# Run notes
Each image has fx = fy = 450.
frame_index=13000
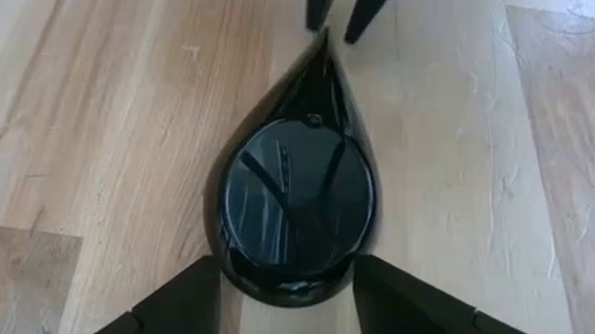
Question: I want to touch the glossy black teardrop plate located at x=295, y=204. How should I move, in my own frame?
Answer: 0.1 inches to the right, 0.6 inches up, 0.4 inches forward

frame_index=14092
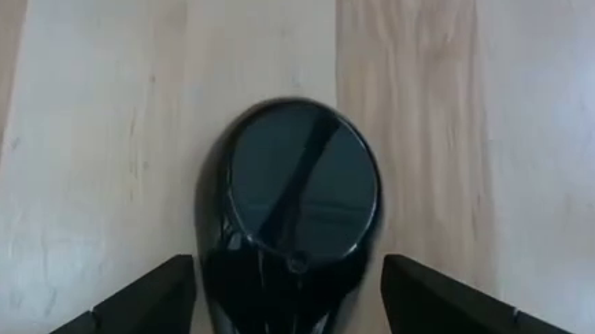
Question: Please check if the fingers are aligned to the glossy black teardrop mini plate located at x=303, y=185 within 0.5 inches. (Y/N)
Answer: N

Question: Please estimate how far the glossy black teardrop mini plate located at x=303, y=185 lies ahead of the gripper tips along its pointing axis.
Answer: Roughly 0.2 inches

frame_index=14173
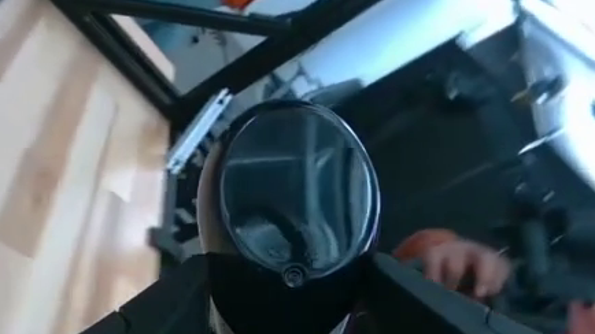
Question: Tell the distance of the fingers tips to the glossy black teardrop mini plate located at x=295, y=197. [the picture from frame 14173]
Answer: Roughly 0.8 inches

